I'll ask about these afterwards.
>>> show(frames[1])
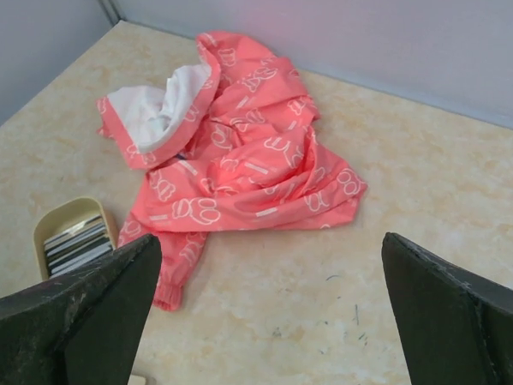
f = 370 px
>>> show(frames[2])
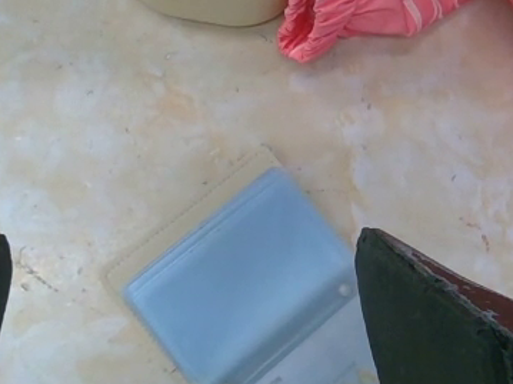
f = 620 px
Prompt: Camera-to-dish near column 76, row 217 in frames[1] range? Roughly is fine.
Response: 22 in

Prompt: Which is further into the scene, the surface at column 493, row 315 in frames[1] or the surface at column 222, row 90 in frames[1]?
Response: The surface at column 222, row 90 in frames[1]

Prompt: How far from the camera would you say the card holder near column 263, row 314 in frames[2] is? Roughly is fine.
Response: 11 in

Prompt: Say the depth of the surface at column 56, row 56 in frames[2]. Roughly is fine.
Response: 13 in

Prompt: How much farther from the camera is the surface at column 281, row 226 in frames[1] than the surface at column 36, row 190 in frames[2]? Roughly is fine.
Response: 8 in

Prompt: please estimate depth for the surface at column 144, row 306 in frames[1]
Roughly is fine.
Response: 5 in

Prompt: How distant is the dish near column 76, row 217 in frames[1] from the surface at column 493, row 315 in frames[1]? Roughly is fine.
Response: 23 in

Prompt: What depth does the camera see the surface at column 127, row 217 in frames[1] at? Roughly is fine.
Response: 21 in

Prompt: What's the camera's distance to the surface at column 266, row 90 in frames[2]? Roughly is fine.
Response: 13 in

